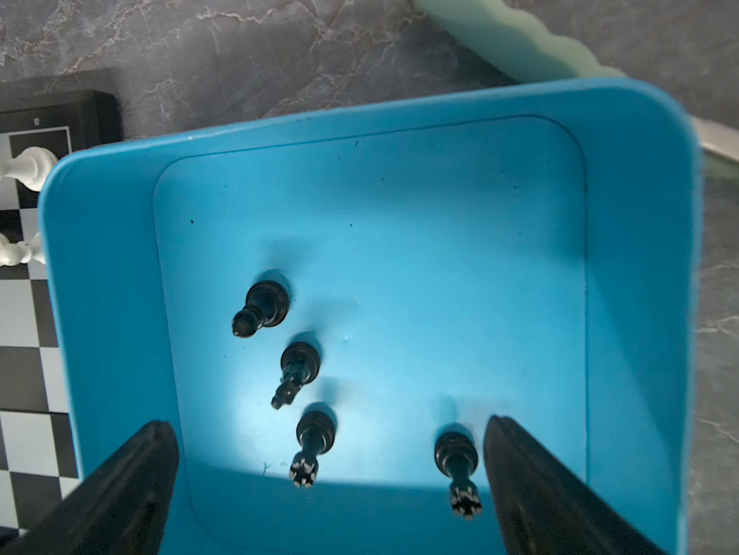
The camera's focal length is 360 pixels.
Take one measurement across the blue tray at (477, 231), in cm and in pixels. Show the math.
Physical size ≈ 17.7 cm
Edges: (57, 319), (693, 316)
Apparent size = sqrt((693 - 57)^2 + (319 - 316)^2) = 636 px
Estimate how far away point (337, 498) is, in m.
0.17
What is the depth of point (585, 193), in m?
0.13
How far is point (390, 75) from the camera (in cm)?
14.5
